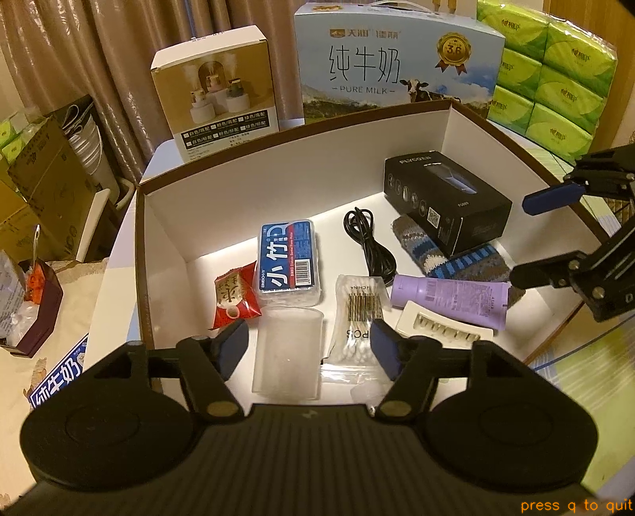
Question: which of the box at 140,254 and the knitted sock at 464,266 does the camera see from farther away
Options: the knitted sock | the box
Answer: the knitted sock

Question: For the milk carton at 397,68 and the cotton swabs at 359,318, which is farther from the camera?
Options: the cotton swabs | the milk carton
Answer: the milk carton

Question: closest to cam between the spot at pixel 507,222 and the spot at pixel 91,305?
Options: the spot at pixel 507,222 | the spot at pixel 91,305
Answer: the spot at pixel 507,222

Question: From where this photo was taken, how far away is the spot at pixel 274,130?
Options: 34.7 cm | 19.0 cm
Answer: 34.7 cm

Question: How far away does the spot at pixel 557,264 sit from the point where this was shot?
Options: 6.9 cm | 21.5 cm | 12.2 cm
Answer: 12.2 cm

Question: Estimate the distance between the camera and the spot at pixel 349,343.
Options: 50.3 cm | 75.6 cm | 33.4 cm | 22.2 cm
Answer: 22.2 cm

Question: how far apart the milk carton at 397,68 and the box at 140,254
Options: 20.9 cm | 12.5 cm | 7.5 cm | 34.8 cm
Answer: 34.8 cm

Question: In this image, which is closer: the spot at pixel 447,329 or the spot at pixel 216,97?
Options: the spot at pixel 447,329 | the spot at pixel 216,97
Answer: the spot at pixel 447,329

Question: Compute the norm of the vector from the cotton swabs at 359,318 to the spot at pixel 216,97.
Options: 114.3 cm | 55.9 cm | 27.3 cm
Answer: 27.3 cm

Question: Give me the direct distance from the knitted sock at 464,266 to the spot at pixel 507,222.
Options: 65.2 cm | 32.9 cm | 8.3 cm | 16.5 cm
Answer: 8.3 cm

